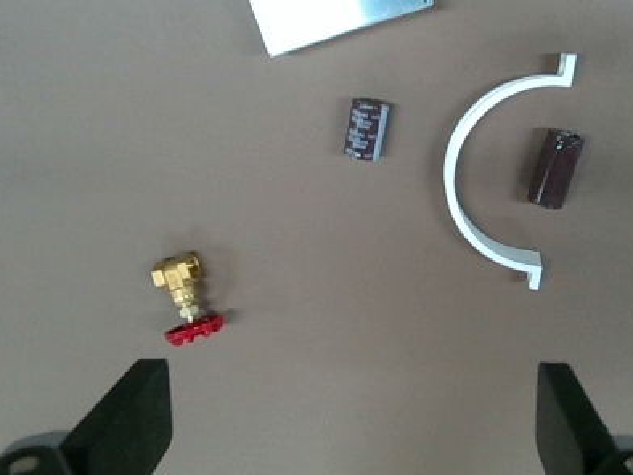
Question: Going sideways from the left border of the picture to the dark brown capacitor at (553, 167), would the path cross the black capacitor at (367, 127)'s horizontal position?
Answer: yes

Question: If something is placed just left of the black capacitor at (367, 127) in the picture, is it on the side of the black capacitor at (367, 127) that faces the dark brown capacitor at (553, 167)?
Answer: no

